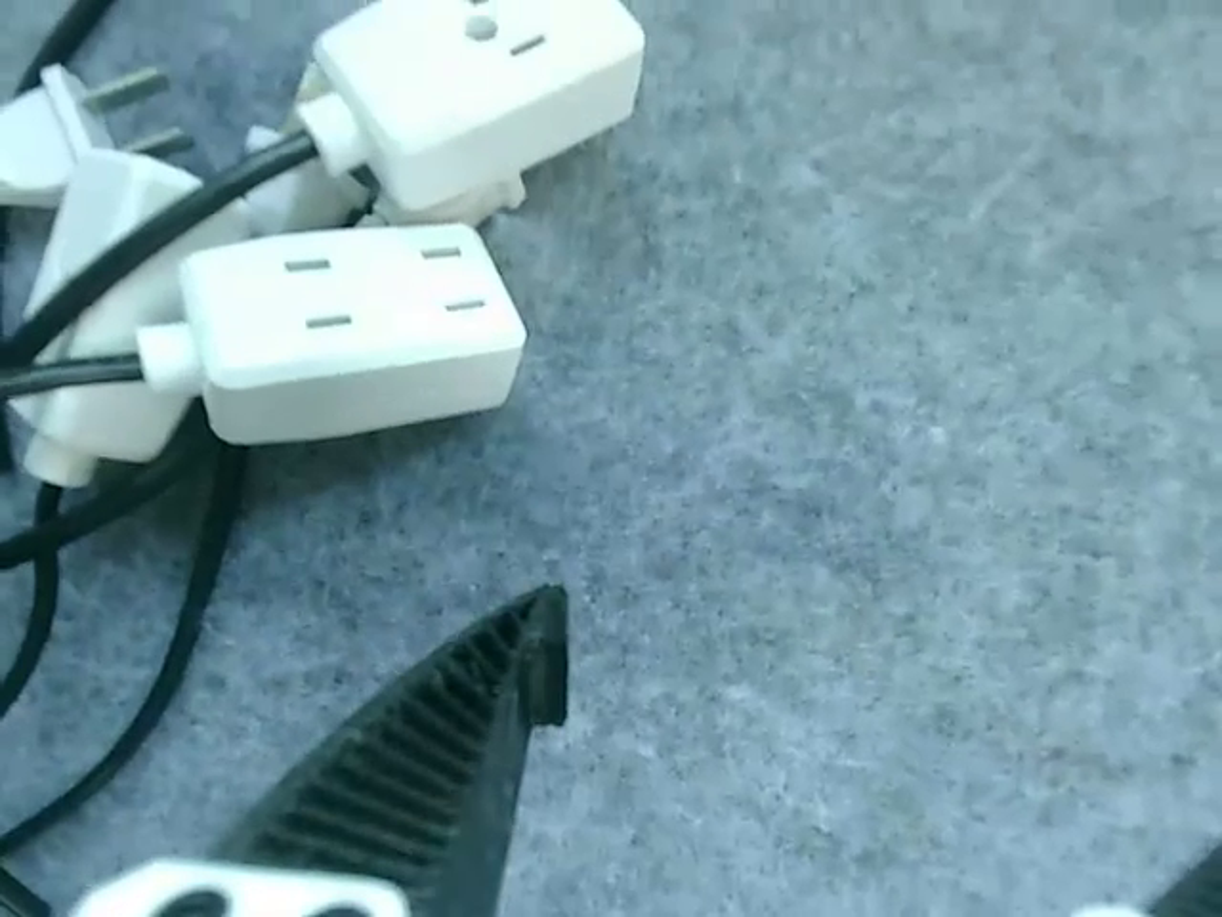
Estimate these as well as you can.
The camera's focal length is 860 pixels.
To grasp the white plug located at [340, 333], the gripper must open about 3.3 cm.
